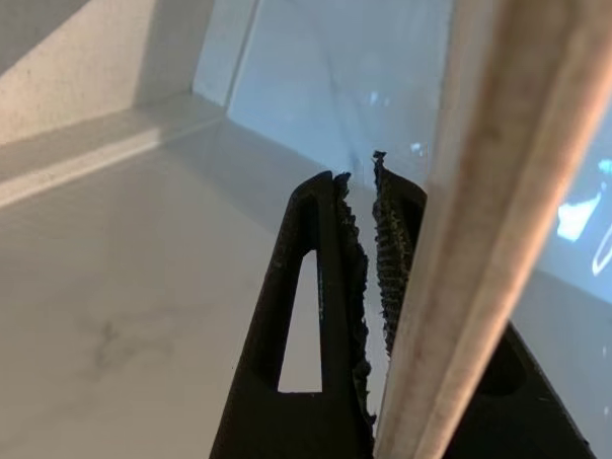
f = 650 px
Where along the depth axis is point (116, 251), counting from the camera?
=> Approximately 45.6 cm.
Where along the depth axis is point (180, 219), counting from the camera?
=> Approximately 51.9 cm.
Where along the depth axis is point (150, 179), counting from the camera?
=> Approximately 55.3 cm.
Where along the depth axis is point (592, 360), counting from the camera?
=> Approximately 53.9 cm.
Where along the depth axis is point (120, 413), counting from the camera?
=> Approximately 34.6 cm.
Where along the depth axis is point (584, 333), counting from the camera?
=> Approximately 56.8 cm.
